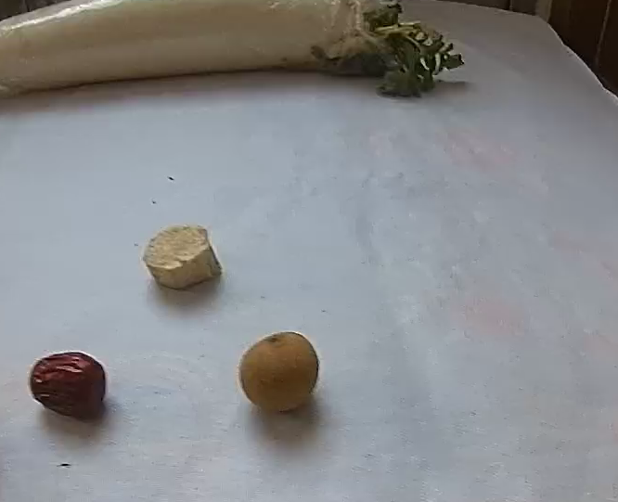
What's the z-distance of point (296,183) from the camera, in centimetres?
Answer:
around 27.8 centimetres
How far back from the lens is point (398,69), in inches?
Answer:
around 14.3 inches
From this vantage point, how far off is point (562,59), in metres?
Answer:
around 0.444 metres
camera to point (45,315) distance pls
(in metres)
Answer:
around 0.213 metres
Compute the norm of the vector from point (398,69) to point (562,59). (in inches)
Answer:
around 7.3 inches
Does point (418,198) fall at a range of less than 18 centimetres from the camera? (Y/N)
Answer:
N
